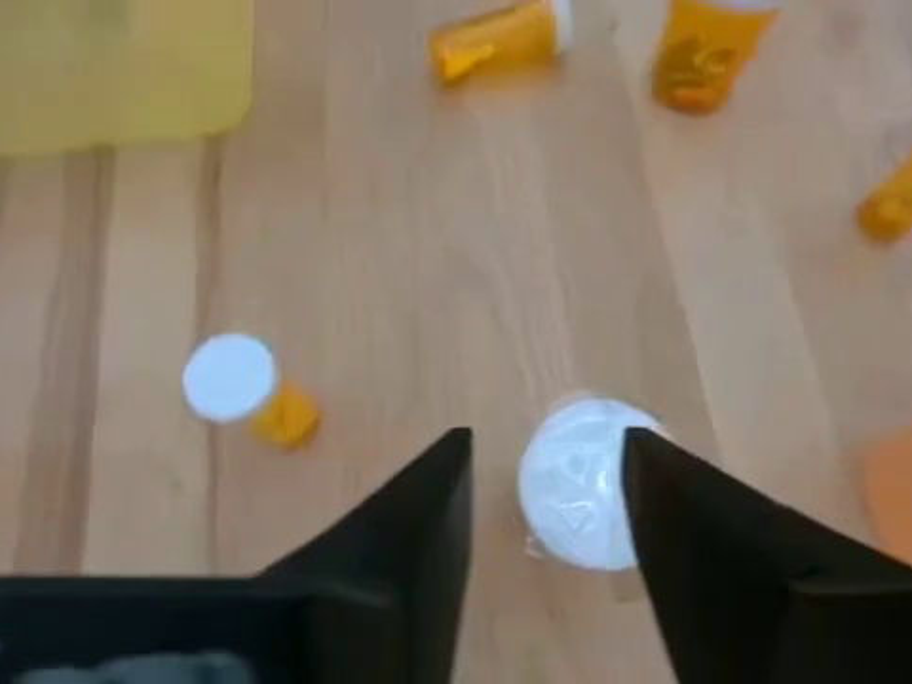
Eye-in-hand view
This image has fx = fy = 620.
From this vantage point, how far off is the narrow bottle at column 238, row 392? roughly 17.4 cm
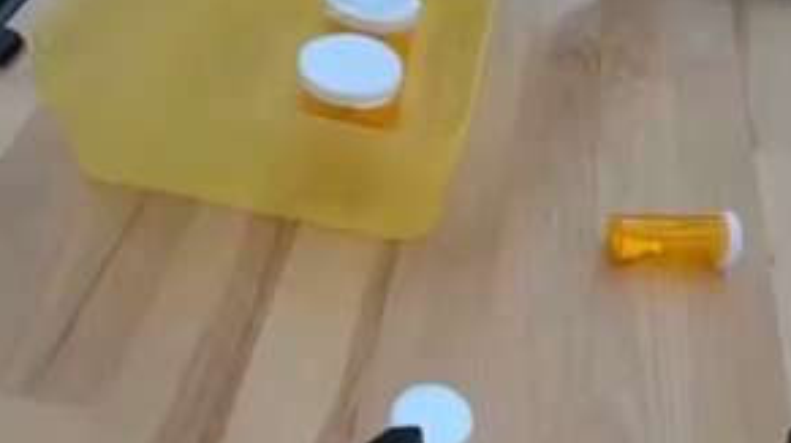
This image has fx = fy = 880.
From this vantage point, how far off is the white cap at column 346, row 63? roughly 38.4 cm
